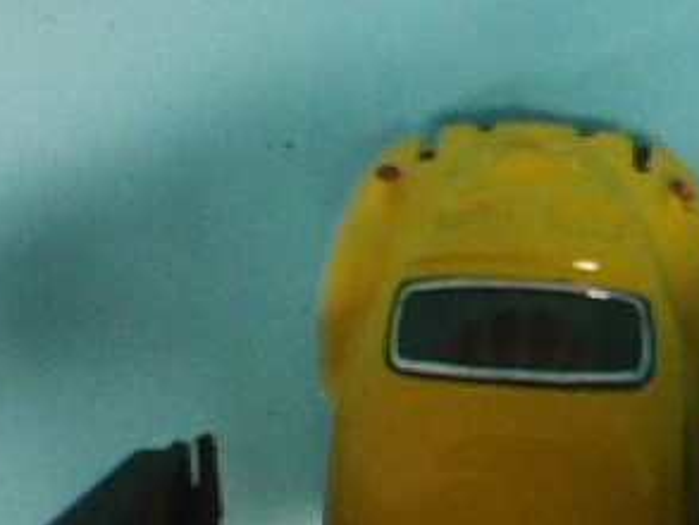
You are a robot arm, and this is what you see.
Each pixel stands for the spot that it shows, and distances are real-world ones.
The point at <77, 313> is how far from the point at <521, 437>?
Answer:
7.3 centimeters.
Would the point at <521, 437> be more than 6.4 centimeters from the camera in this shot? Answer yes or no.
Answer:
Yes.
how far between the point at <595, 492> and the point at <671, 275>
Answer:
2.8 centimeters.
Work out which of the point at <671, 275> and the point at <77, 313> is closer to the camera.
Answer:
The point at <671, 275>.
